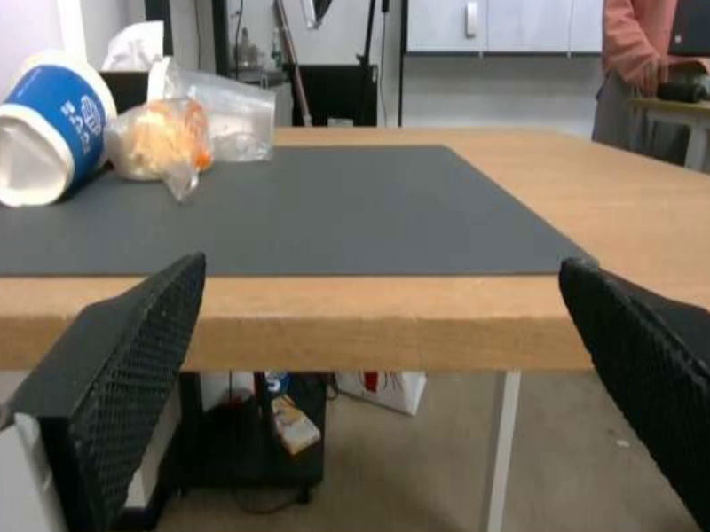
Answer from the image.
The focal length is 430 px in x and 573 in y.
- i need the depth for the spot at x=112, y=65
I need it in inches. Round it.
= 29
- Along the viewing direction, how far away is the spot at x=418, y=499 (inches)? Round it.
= 45
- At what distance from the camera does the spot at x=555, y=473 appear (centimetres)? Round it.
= 121
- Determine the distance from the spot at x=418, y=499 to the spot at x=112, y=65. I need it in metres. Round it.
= 1.01
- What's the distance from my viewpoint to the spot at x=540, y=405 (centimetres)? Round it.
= 146
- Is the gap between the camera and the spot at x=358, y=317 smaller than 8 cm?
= no
